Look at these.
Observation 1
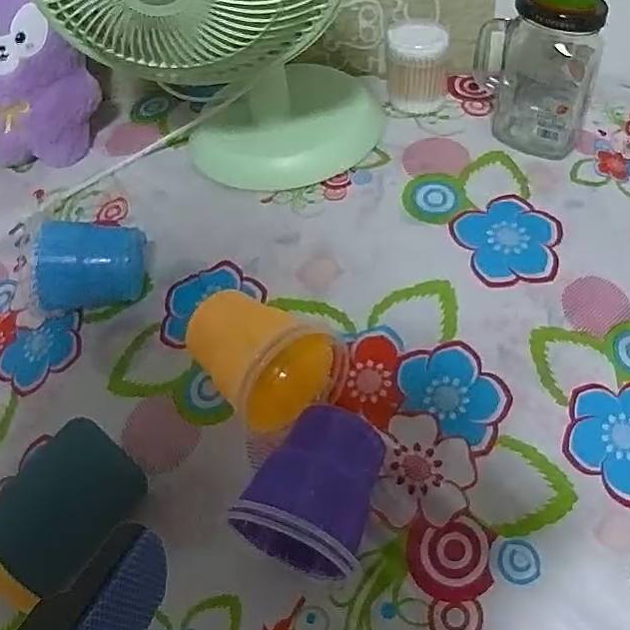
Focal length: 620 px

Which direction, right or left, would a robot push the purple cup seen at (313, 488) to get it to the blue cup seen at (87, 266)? Left
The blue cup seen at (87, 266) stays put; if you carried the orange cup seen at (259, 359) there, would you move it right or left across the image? Left
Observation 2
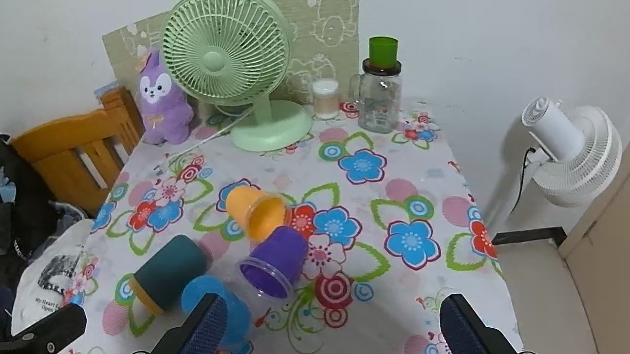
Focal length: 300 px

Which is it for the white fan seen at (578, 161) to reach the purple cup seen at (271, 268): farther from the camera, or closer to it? Closer
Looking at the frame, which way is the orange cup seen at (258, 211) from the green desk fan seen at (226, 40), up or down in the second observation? Down
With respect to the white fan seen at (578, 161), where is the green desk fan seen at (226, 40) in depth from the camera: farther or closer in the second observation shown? Closer
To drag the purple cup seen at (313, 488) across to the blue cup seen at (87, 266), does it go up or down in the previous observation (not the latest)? Up
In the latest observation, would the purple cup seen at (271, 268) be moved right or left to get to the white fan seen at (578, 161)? Right
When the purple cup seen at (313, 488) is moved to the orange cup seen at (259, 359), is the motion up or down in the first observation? Up
